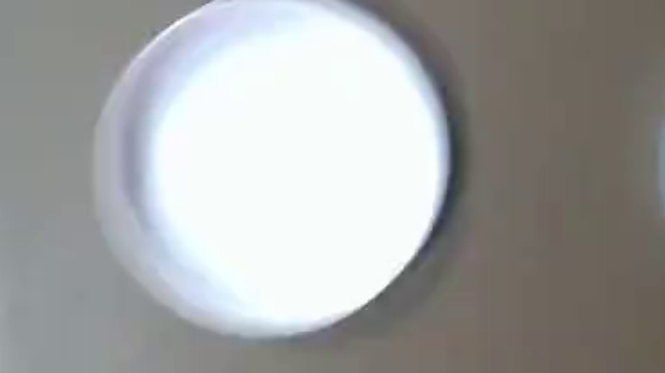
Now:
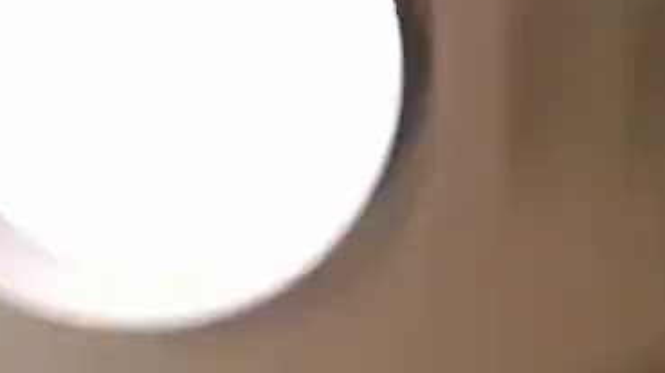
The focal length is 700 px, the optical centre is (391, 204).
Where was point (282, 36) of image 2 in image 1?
[367, 134]
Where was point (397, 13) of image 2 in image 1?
[444, 116]
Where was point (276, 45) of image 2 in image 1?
[364, 140]
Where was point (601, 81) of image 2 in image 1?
[592, 153]
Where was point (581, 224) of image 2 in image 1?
[587, 257]
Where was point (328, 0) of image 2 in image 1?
[396, 110]
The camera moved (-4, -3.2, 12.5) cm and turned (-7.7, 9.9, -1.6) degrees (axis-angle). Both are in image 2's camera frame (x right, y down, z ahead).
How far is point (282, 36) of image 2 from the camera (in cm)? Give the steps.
Same point in image 1: (367, 134)
Lens distortion: small
With the camera's turn undone = (367, 134) rotated by (7.7, -9.9, 1.6) degrees = (245, 32)
Disparity in x = 245 - 282 = -37 px
Pixels from centre = 245 - 391 = -146 px
Depth = (focal length * move right - pixels from centre * move ahead) / disparity = (700 * (-4) - (-146) * 12.5) / (-37) = (-2800 - (-1825)) / (-37) = -975 / (-37) = 26.4 cm
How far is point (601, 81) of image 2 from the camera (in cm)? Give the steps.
Same point in image 1: (592, 153)
Lens distortion: small
With the camera's turn undone = (592, 153) rotated by (7.7, -9.9, 1.6) degrees = (471, 64)
Disparity in x = 471 - 601 = -130 px
Pixels from centre = 471 - 391 = 80 px
Depth = (focal length * move right - pixels from centre * move ahead) / disparity = (700 * (-4) - 80 * 12.5) / (-130) = (-2800 - 1000) / (-130) = -3800 / (-130) = 29.2 cm
